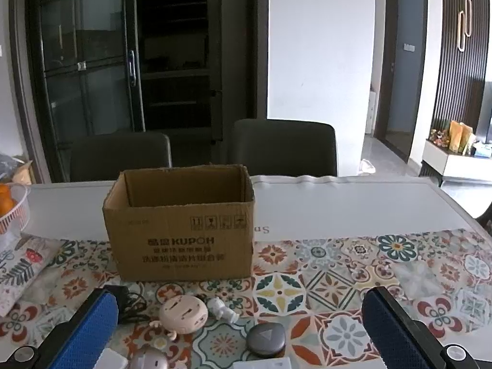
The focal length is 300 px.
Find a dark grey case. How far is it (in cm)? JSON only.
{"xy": [266, 338], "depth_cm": 37.1}
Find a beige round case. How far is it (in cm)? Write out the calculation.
Location: (182, 313)
Endpoints: (158, 315), (208, 315)
Apparent size = 208 - 158 = 50 px
Real size ≈ 7.1 cm
Depth = focal length * real size / apparent size = 300 * 7.1 / 50 = 42.6 cm
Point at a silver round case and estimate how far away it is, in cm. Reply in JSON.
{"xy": [148, 368], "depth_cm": 32.5}
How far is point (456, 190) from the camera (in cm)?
229.2
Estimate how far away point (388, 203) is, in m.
0.728
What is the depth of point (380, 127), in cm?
355.8
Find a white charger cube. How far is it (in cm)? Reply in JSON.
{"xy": [112, 367], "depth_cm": 32.0}
